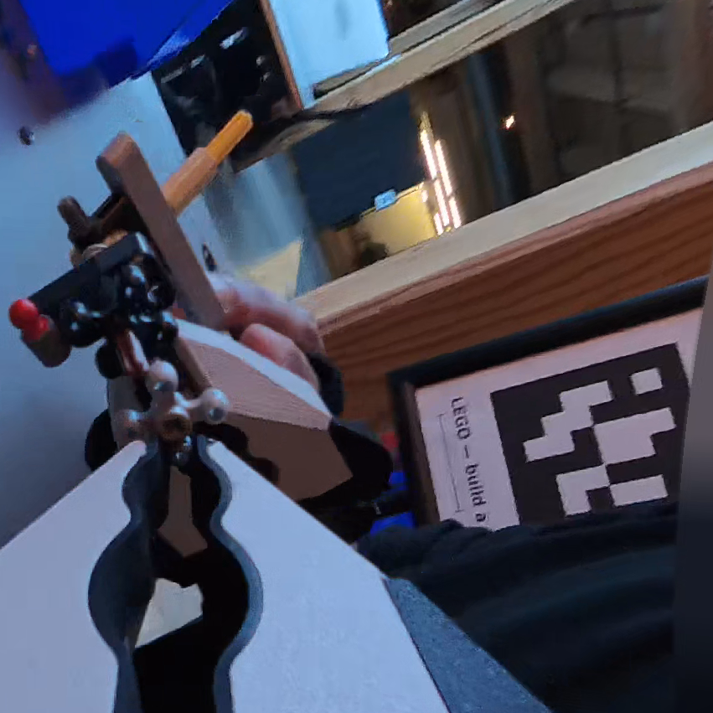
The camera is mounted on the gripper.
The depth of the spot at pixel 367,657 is 8.0 cm.
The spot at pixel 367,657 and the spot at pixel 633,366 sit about 65.2 cm from each other.
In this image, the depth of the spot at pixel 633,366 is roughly 69.0 cm.
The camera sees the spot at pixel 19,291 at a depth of 27.3 cm.
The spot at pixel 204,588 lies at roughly 24.9 cm from the camera.
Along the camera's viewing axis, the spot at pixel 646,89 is 607.8 cm out.
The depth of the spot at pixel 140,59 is 40.2 cm.
